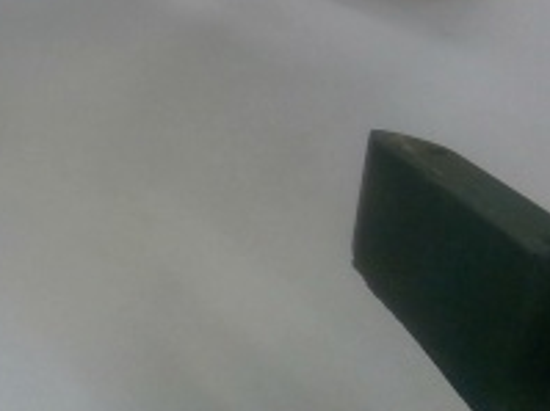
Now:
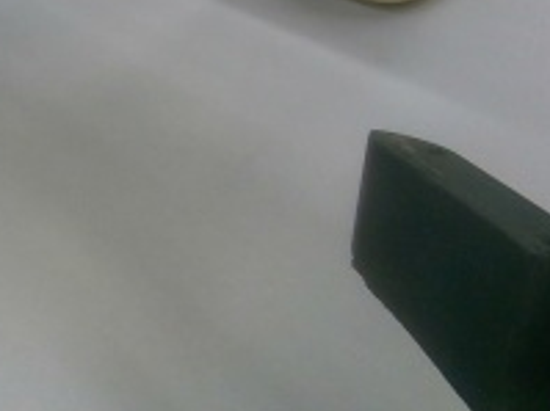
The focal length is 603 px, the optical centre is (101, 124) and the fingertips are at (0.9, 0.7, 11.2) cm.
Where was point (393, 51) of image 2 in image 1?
[449, 29]
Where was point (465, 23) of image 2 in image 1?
out of view
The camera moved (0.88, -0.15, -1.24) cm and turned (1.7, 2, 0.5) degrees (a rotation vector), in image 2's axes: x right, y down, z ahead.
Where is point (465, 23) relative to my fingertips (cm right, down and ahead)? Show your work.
Same point in image 1: out of view, so can't triangulate
Depth ≈ 25.8 cm
Right of the camera = (x - centre x) · depth / focal length = (465 - 101) · 25.8 / 603 = 15.6 cm
Down from the camera = (y - centre y) · depth / focal length = (23 - 124) · 25.8 / 603 = -4.3 cm
Offset = (right, down, depth) - fingertips = (15.6, -4.3, 25.8) - (0.9, 0.7, 11.2) = (14.7, -5.0, 14.6) cm
Would closing now pinch that exact spot? no
